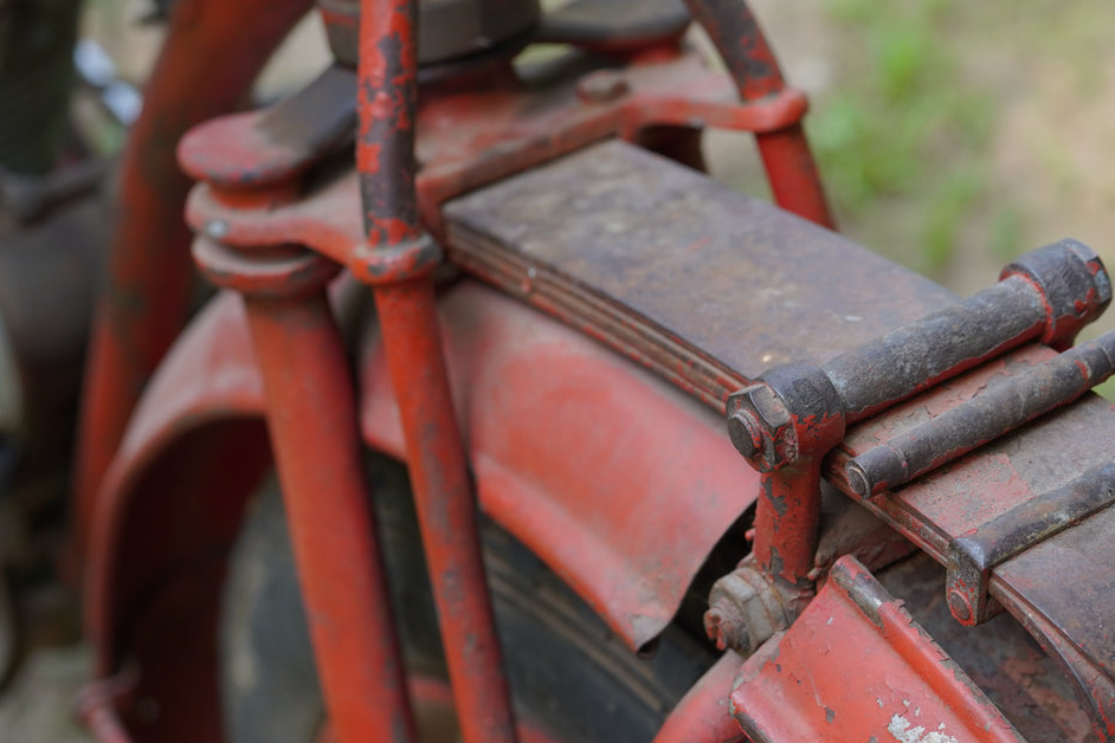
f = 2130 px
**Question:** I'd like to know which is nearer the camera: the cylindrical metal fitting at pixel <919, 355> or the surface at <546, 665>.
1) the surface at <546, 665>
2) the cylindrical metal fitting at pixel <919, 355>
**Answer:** 2

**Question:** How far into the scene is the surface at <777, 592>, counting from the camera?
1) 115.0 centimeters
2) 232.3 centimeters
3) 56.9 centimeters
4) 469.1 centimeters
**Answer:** 3

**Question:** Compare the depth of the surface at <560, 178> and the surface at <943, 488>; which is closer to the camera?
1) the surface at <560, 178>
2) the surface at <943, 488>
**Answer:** 2

